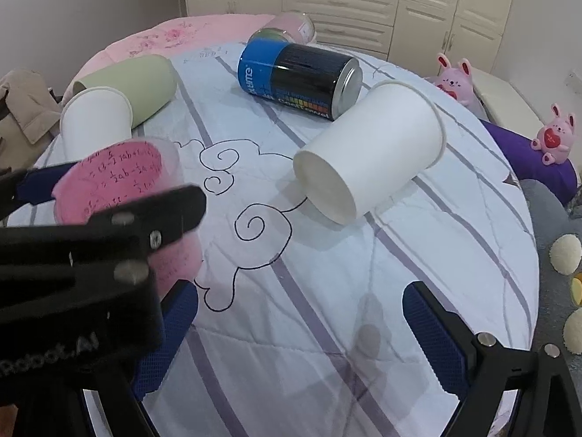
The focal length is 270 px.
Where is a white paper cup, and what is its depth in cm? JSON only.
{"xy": [392, 135], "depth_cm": 14.5}
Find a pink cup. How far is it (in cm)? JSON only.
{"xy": [132, 169], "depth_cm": 10.9}
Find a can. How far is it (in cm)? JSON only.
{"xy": [318, 81], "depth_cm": 21.1}
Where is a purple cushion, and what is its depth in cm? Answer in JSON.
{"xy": [526, 161], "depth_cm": 48.8}
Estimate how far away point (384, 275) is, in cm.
14.7
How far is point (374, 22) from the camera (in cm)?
146.4
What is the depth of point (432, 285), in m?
0.14
